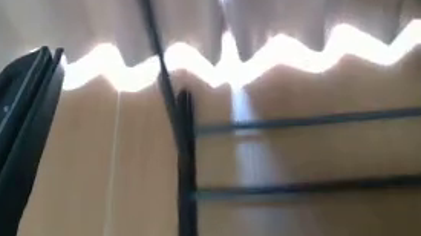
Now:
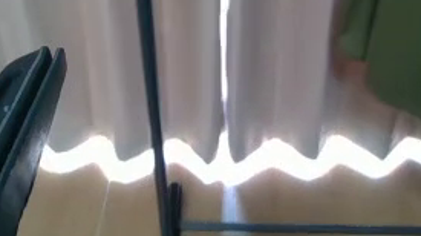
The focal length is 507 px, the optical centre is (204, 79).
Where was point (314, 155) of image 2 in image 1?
[321, 47]
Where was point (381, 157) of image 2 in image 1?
[388, 42]
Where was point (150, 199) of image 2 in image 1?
[161, 107]
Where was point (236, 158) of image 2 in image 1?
[243, 57]
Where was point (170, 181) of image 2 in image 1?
[178, 89]
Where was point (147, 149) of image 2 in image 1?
[152, 56]
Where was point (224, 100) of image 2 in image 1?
[223, 2]
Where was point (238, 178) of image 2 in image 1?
[246, 77]
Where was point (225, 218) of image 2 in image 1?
[237, 118]
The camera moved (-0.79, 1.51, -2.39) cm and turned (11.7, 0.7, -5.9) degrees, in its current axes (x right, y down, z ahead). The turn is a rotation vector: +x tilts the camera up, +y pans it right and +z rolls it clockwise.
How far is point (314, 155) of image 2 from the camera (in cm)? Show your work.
Same point in image 1: (321, 47)
Lens distortion: small
Without the rotation = (321, 47) rotated by (-11.7, -0.7, 5.9) degrees = (313, 163)
Disparity in y = 163 - 155 = 8 px, too small to triangulate
Estimated depth ≈ 123.2 cm
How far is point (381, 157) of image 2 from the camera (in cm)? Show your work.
Same point in image 1: (388, 42)
Lens distortion: small
Without the rotation = (388, 42) rotated by (-11.7, -0.7, 5.9) degrees = (380, 165)
Disparity in y = 165 - 157 = 8 px, too small to triangulate
Estimated depth ≈ 124.0 cm
